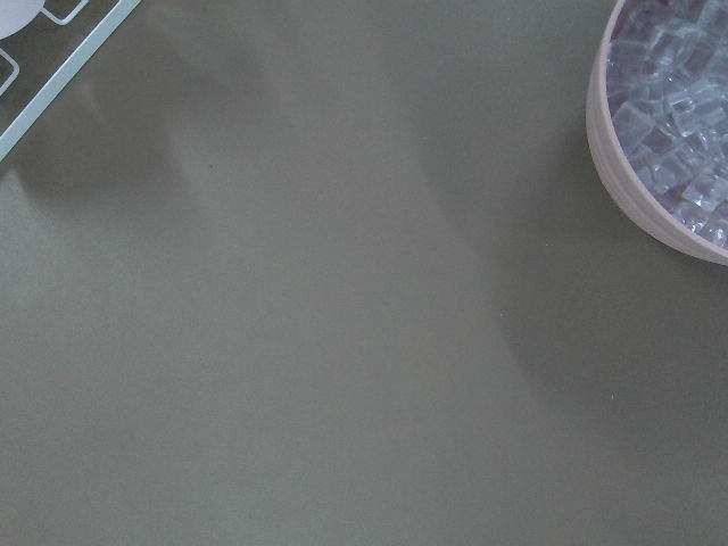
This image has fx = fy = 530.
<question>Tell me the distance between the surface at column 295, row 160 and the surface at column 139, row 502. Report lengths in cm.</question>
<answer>about 25.9 cm</answer>
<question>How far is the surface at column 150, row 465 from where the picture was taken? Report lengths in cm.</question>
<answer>about 36.1 cm</answer>
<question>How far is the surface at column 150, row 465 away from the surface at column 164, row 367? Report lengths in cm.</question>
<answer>about 6.6 cm</answer>
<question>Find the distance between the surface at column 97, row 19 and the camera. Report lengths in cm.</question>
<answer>about 39.2 cm</answer>
